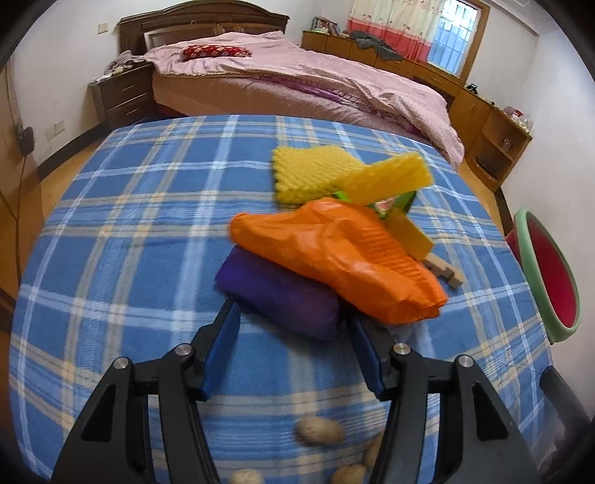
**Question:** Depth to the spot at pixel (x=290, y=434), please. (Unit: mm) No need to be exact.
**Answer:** ~87 millimeters

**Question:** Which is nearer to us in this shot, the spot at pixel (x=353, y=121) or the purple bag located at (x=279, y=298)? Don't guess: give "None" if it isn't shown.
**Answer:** the purple bag located at (x=279, y=298)

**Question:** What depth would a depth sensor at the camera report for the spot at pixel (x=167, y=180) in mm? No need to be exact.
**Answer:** ~182 millimeters

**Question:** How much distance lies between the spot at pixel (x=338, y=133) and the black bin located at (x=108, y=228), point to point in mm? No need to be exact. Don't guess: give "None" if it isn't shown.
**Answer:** None

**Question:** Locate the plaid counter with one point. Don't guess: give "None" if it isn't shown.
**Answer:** (x=130, y=223)

